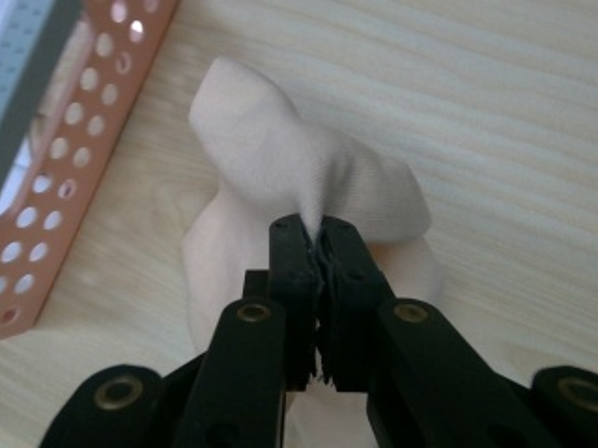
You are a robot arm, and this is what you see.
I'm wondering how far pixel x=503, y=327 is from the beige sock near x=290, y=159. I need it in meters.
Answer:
From the beige sock near x=290, y=159 to pixel x=503, y=327 it is 0.117 metres.
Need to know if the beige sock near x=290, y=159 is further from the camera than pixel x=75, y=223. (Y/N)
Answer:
N
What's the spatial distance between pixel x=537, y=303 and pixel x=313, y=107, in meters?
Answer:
The 3D distance between pixel x=537, y=303 and pixel x=313, y=107 comes to 0.125 metres.
